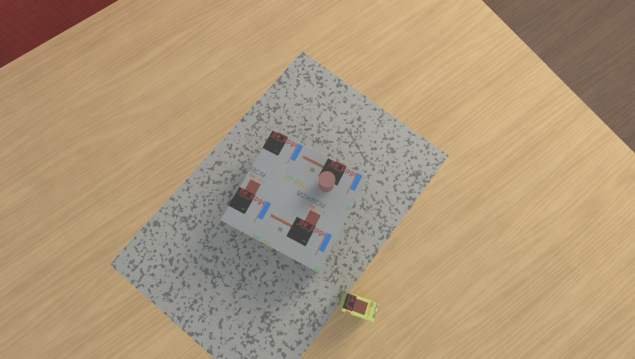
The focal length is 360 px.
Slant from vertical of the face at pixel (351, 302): 90°
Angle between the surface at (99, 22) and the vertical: 90°
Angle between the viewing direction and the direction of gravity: 14°
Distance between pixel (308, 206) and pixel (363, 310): 0.134 meters
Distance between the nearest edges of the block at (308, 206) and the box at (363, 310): 0.039 meters
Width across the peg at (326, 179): 0.019 meters
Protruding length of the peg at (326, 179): 0.028 meters
